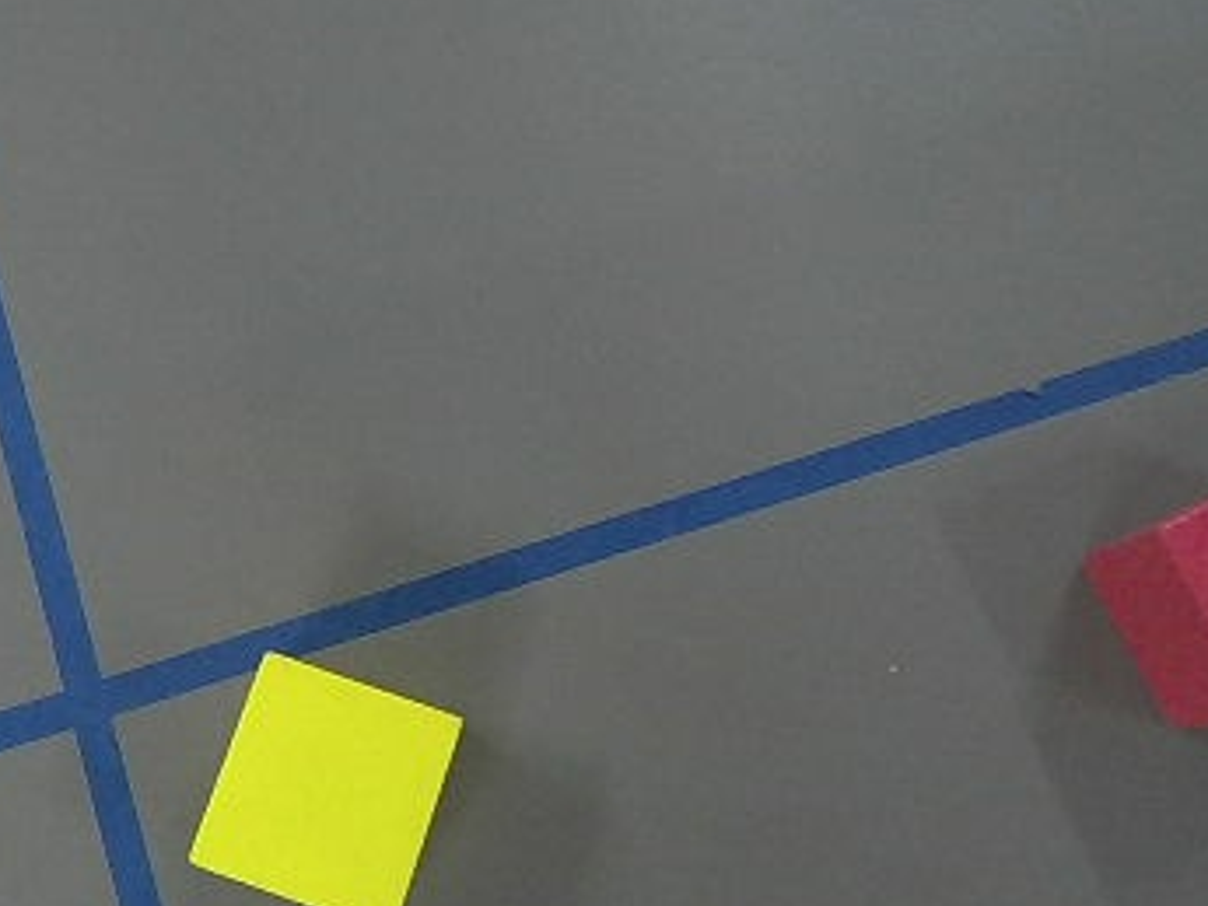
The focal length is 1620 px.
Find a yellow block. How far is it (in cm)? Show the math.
Position in the image: (330, 781)
Endpoints: (290, 896), (363, 688)
Span in pixels = sqrt((363 - 290)**2 + (896 - 688)**2) = 220 px
Actual span ~ 5.0 cm
Distance from the camera = focal length * actual span / span in pixels = 1620 * 5.0 / 220 = 36.8 cm
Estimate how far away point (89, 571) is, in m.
0.438
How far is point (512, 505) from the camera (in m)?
0.445
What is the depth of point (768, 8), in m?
0.479
